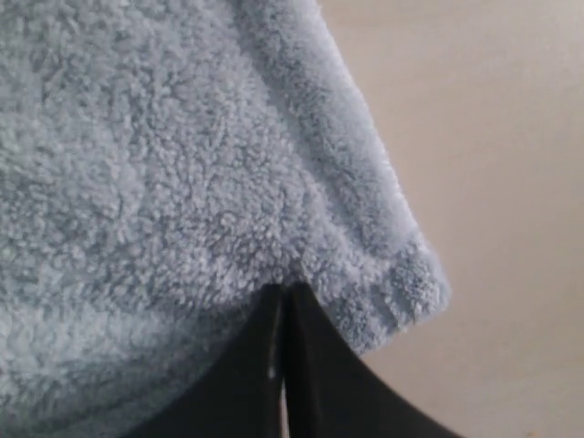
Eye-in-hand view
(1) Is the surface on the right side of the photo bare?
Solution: Yes, it's bare.
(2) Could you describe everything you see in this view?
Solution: A fluffy, grayish-blue cloth with a thick hemmed edge lies on a smooth, light tan surface, with one of its corners pointing to the right. Dark, pointed gripper fingers reach in from the bottom of the view, close to that corner. The image is a little blurry, and the rest of the surface looks empty.
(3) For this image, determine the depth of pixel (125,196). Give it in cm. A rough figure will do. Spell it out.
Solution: eleven centimetres
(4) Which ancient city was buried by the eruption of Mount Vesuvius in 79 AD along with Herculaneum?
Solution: Pompeii
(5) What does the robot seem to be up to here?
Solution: Probably grasping or folding a cloth
